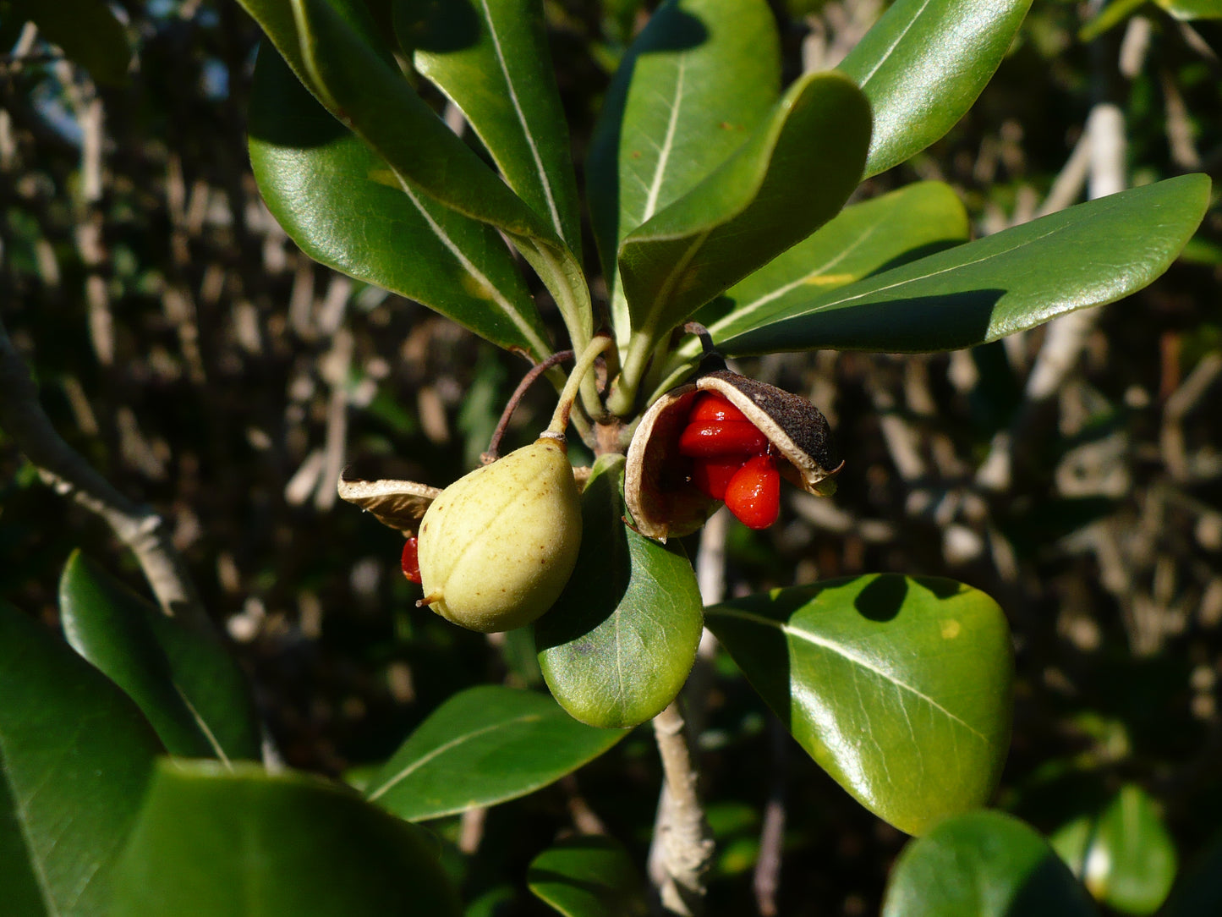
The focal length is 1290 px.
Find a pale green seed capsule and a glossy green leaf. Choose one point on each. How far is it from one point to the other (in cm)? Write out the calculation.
Pale green seed capsule: at (502, 540), depth ≈ 10.0 cm
Glossy green leaf: at (999, 277), depth ≈ 10.6 cm
Gap across the image ≈ 4.6 cm
Depth gap = 10.6 − 10.0 = 0.6 cm
Distance = √(gap across the image² + depth gap²) = √(4.6² + 0.6²) = 4.6 cm
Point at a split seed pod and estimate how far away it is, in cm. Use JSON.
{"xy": [670, 469], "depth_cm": 11.0}
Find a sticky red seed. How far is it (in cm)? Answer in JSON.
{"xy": [721, 439], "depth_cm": 10.6}
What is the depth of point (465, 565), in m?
0.101
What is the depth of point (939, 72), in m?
0.117
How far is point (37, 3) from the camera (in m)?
0.153
